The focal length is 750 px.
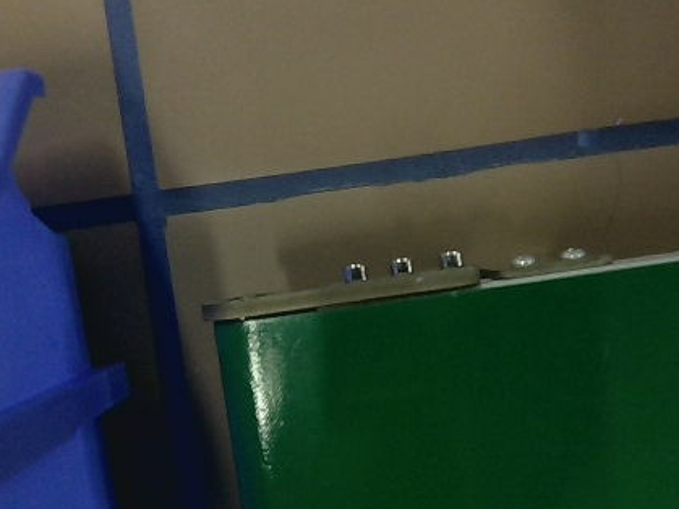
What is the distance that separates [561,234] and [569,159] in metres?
0.028

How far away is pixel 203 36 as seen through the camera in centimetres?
28.6

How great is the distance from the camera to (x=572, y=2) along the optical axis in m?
0.279

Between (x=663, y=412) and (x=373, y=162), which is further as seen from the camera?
(x=373, y=162)

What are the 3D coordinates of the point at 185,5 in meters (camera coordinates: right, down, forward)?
(-0.057, -0.092, 0.286)

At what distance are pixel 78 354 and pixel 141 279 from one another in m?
0.036

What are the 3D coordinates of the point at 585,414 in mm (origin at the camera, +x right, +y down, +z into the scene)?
(70, 46, 211)

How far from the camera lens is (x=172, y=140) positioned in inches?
11.30

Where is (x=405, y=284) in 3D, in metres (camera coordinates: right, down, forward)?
(0.019, 0.009, 0.213)

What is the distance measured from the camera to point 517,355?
0.695 ft

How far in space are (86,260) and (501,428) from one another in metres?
0.169

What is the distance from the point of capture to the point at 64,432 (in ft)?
0.740

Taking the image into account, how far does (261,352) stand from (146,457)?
0.103 metres

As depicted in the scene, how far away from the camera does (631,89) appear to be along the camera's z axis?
0.914 feet

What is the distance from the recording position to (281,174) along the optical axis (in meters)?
0.285

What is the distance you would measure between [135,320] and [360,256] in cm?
9.0

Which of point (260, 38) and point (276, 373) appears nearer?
point (276, 373)

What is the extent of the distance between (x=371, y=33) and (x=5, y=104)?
13.0 centimetres

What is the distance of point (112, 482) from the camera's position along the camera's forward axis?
281 millimetres

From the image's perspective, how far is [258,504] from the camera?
0.217m

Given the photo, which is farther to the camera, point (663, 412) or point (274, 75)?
point (274, 75)
